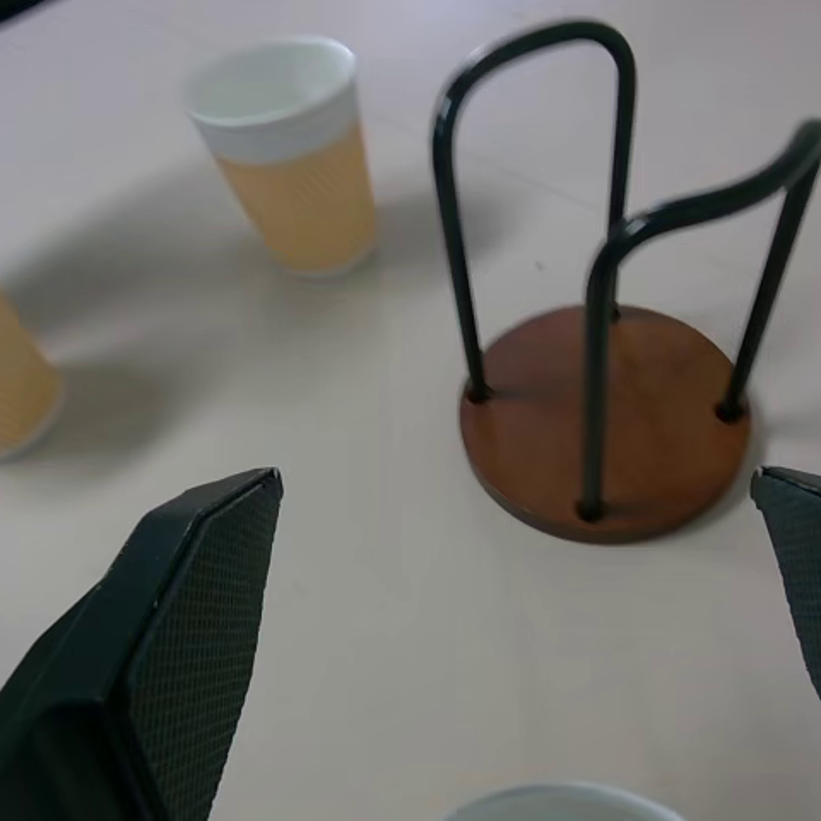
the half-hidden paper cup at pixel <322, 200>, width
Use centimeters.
5.9

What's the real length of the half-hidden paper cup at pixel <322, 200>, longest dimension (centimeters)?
9.8

